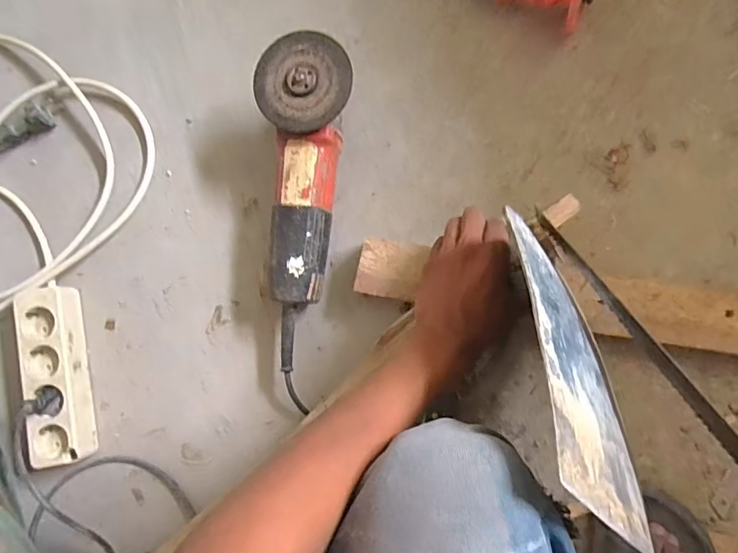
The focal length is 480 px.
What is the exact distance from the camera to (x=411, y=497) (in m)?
0.261

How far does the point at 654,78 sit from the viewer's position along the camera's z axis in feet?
1.675

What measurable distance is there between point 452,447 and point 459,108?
39.2 centimetres

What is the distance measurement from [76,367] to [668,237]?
0.667m

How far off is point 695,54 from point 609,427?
422mm

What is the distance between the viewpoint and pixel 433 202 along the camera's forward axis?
0.540m

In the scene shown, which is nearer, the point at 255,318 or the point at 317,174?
the point at 317,174

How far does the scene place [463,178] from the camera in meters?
0.535

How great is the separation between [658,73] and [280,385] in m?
0.528

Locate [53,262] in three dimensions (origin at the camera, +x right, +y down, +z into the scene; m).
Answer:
(-0.386, -0.017, 0.593)

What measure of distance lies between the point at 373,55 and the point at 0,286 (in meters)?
0.567

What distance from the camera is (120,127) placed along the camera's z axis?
1.934 feet

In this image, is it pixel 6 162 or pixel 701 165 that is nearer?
pixel 701 165

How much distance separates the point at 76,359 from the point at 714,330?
0.673 meters

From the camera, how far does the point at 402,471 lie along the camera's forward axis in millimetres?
274

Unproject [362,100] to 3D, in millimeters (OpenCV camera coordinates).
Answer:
(-7, -200, 550)

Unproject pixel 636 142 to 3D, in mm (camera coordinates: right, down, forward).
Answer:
(280, -141, 508)

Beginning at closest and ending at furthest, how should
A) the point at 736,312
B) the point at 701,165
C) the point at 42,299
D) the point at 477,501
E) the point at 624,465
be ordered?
the point at 477,501, the point at 624,465, the point at 736,312, the point at 701,165, the point at 42,299

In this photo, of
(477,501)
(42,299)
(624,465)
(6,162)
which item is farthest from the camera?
(6,162)

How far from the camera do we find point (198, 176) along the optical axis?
580 mm

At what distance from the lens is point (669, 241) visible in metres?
0.498

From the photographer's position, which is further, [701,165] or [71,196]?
[71,196]

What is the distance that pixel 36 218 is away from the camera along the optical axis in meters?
0.603
